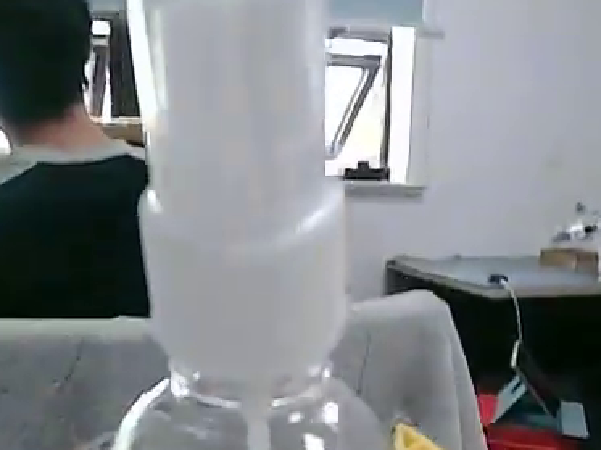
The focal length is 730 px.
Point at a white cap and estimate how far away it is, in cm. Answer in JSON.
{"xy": [242, 212], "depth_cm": 8.1}
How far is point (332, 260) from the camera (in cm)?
8.8
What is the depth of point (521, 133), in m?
3.017
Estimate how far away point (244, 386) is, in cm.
9.1
